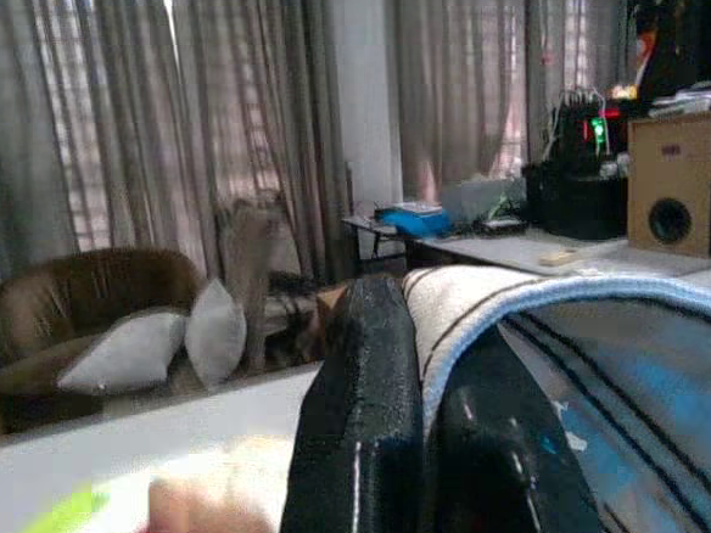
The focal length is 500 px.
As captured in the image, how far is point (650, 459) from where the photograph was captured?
0.090m

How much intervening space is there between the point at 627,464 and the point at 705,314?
0.039 meters

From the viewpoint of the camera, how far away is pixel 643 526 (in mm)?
94

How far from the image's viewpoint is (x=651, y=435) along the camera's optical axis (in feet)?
0.289

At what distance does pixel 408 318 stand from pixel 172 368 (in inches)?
54.24

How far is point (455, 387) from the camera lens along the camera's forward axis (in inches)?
2.41

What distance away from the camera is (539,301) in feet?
0.217

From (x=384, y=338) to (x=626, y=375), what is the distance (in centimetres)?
4.6

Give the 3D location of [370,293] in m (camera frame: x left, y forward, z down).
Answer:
(-0.003, 0.083, 0.005)

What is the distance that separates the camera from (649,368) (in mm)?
81

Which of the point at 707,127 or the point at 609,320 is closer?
the point at 609,320

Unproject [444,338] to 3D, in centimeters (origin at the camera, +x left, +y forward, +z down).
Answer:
(-1.2, 6.6, 1.0)

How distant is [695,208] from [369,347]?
1294 mm

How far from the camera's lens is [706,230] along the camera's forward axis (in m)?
1.090

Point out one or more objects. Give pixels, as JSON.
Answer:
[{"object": "brown armchair", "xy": [60, 319]}]

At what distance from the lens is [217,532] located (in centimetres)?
28.2

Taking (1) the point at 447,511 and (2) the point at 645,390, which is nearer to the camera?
(1) the point at 447,511
